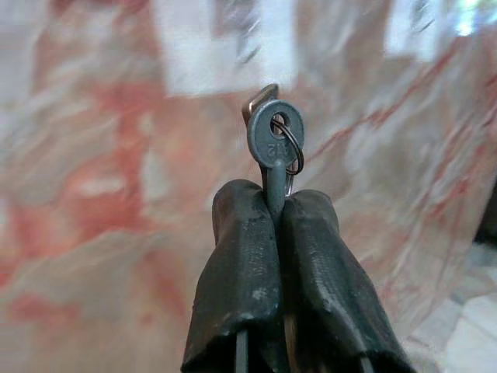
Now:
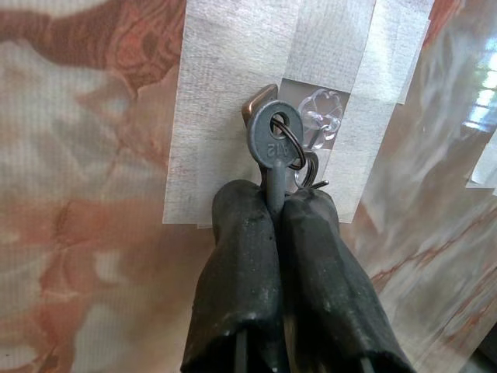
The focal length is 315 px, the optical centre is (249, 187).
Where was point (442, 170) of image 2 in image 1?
[357, 43]
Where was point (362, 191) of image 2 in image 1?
[295, 65]
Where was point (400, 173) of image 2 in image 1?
[320, 49]
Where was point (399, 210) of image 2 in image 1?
[332, 79]
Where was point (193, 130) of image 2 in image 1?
[175, 36]
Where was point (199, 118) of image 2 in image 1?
[176, 28]
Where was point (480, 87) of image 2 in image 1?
out of view
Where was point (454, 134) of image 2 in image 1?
[354, 13]
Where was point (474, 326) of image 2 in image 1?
[465, 196]
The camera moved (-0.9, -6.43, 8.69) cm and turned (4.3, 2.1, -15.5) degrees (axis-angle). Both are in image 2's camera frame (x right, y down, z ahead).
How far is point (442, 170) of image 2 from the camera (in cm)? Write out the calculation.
In image 1: (357, 43)
Lens distortion: small
Without the rotation = (357, 43) rotated by (-4.3, -2.1, 15.5) degrees = (372, 103)
Disparity in x = 372 - 442 = -70 px
Pixels from centre = 372 - 249 = 123 px
Depth = (focal length * move right - pixels from centre * move ahead) / disparity = (315 * (-0.9) - 123 * 8.69) / (-70) = (-283.5 - 1068.87) / (-70) = -1352.37 / (-70) = 19.3 cm
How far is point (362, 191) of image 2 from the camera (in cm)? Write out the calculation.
In image 1: (295, 65)
Lens distortion: small
Without the rotation = (295, 65) rotated by (-4.3, -2.1, 15.5) degrees = (309, 106)
Disparity in y = 106 - 191 = -85 px
Pixels from centre = 106 - 187 = -81 px
Depth = (focal length * move down - pixels from centre * move ahead) / disparity = (315 * (-6.43) - (-81) * 8.69) / (-85) = (-2025.45 - (-703.89)) / (-85) = -1321.56 / (-85) = 15.5 cm
